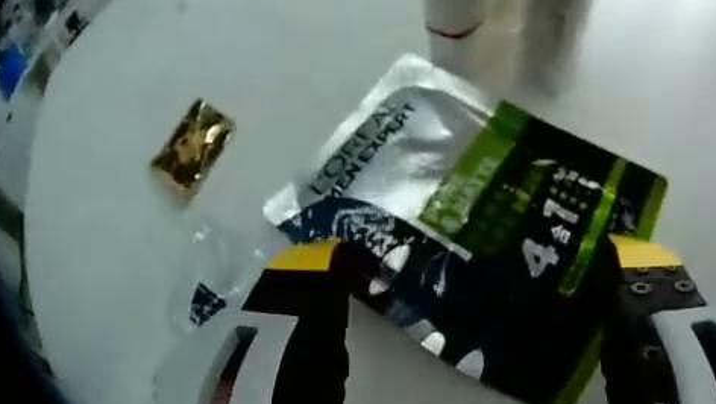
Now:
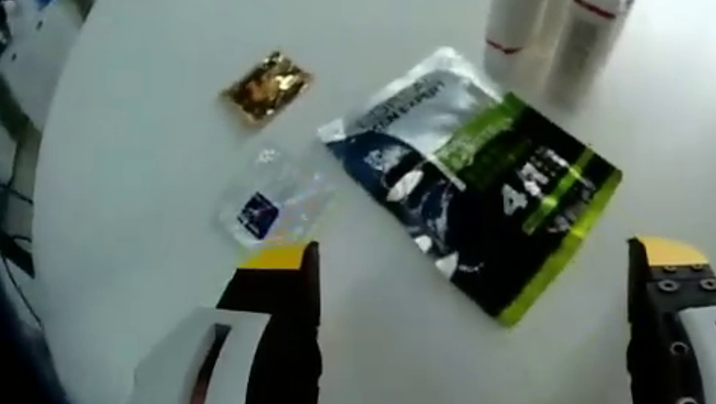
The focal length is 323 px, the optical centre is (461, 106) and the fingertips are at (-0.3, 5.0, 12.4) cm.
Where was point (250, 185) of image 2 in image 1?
[194, 275]
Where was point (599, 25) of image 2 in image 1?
out of view
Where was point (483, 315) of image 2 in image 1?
out of view
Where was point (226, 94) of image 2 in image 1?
[157, 162]
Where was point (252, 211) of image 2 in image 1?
[201, 308]
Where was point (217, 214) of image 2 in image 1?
[171, 315]
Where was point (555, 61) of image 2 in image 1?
[523, 36]
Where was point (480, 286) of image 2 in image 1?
[519, 379]
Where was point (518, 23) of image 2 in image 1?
out of view
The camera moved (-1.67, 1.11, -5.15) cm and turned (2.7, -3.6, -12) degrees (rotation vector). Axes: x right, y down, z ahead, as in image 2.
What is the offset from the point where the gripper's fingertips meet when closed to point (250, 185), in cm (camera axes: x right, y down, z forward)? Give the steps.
Same point in image 1: (194, 275)
Lens distortion: too large to triangulate
Estimated depth: about 16.1 cm
Right of the camera: about -12.8 cm
Down from the camera: about 4.8 cm
From the fingertips = (right, down, depth) - fingertips = (-12.8, 4.8, 16.1) - (-0.3, 5.0, 12.4) = (-12.5, -0.2, 3.7) cm
Between the fingers? no
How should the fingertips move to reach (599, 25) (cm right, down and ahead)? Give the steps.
Same point in image 1: out of view, so can't triangulate
Estimated depth: about 16.6 cm
Right of the camera: about 7.8 cm
Down from the camera: about -4.6 cm
From the fingertips = (right, down, depth) - fingertips = (7.8, -4.6, 16.6) - (-0.3, 5.0, 12.4) = (8.1, -9.6, 4.2) cm
Between the fingers? no
